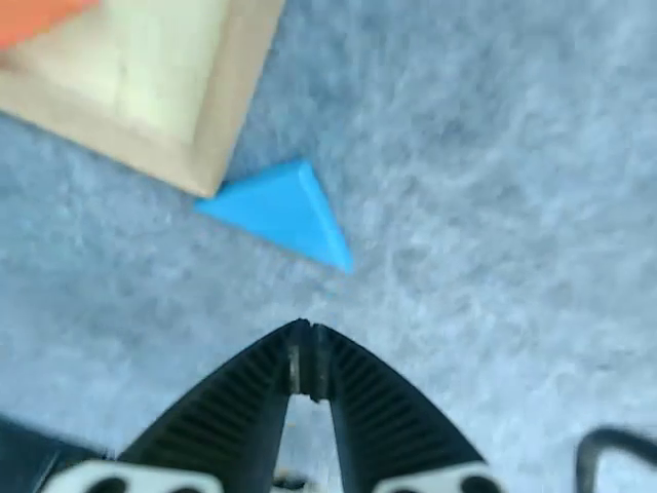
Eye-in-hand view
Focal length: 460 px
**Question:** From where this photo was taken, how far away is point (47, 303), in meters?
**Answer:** The camera is 0.167 meters from point (47, 303).

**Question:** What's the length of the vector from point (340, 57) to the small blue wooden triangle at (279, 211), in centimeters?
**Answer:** ~4.3 centimeters

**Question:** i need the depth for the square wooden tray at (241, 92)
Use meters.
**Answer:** I'd say 0.106 meters.

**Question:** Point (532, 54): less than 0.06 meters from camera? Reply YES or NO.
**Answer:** NO

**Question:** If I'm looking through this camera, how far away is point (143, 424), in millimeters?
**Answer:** 208 millimeters from the camera.

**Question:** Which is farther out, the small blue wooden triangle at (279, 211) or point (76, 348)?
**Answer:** The farther one is point (76, 348).

